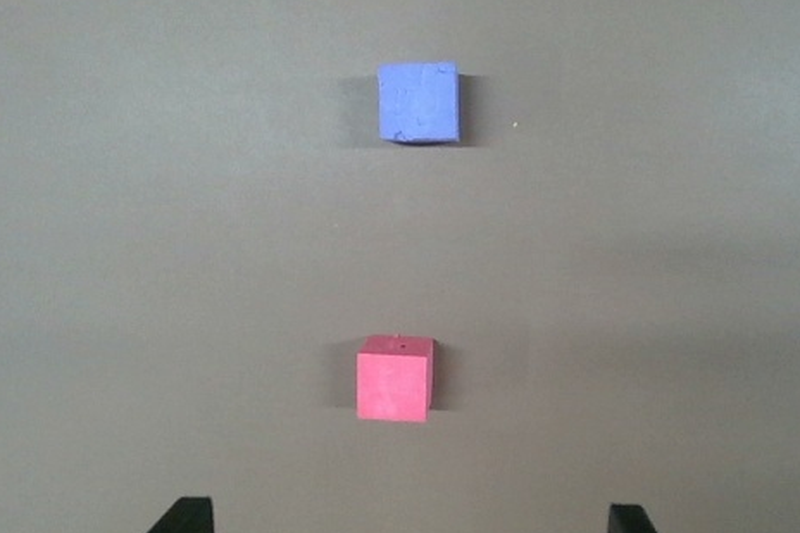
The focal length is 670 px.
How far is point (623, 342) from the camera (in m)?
0.61
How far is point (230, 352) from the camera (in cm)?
63.6
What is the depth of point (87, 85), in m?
0.60
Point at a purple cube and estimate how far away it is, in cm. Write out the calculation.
Pixel: (419, 92)
Opposite edges: (419, 62), (419, 142)
Span in pixels = 142 - 62 = 80 px
Real span: about 6.2 cm
Depth = focal length * real span / span in pixels = 670 * 6.2 / 80 = 51.9 cm
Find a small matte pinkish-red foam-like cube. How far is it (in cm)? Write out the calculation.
Pixel: (392, 363)
Opposite edges: (393, 419), (396, 334)
Span in pixels = sqrt((396 - 393)^2 + (419 - 334)^2) = 85 px
Real span: about 7.7 cm
Depth = focal length * real span / span in pixels = 670 * 7.7 / 85 = 60.7 cm
